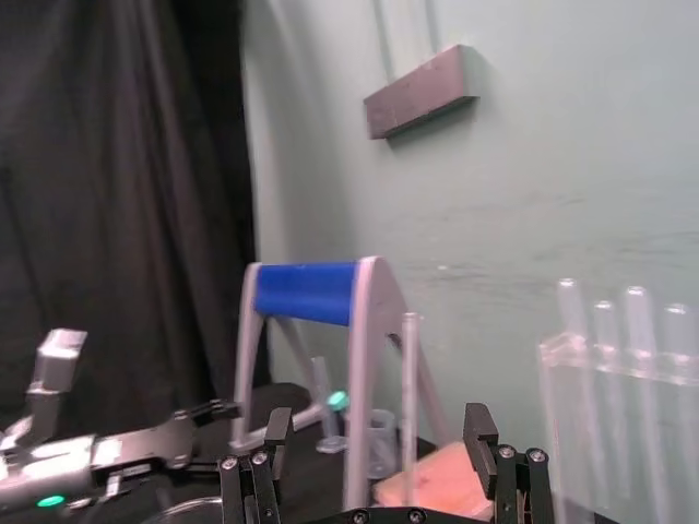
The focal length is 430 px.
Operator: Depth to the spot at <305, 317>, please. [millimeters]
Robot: about 531 millimeters
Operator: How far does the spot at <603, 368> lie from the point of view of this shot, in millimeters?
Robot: about 317 millimeters
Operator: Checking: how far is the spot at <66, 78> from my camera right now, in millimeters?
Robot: about 1121 millimeters
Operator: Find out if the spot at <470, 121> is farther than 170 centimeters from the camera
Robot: no
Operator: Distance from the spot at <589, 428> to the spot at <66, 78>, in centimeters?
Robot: about 137.8 centimeters
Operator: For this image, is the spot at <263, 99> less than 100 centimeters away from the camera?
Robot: no
